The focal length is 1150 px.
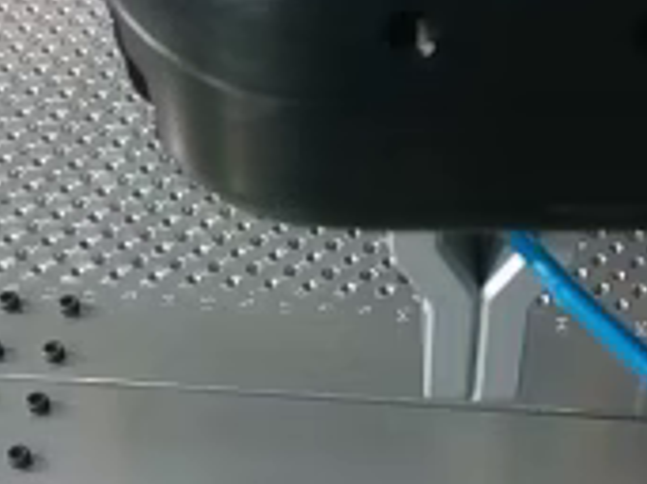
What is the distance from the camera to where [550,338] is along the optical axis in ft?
1.85

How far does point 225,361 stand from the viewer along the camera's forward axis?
0.56m

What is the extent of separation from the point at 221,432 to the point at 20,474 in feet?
0.29

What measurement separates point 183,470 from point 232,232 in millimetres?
152

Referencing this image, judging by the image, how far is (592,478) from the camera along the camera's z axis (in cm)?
50.5

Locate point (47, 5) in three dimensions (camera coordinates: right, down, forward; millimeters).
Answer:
(-176, -151, 762)

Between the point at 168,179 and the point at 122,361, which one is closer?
the point at 122,361

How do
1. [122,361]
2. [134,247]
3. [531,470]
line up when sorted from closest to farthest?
1. [531,470]
2. [122,361]
3. [134,247]

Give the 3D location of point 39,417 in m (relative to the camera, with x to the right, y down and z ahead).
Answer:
(-0.131, 0.082, 0.536)

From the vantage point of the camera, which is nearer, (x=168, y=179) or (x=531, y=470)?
(x=531, y=470)

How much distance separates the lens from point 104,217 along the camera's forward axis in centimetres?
62.8

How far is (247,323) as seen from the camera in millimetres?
573

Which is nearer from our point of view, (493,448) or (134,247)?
(493,448)

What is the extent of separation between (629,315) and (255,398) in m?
0.19

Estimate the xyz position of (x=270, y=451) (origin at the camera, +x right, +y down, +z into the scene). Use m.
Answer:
(-0.024, 0.096, 0.520)

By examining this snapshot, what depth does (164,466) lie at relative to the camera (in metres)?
0.52

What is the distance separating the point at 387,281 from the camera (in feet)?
1.94

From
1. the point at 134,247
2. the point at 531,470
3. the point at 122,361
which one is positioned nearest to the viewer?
the point at 531,470

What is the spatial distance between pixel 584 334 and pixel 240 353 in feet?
0.56

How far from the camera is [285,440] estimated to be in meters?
0.52

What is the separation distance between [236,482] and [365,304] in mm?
121

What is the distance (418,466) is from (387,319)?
0.291ft

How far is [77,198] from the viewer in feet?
2.09
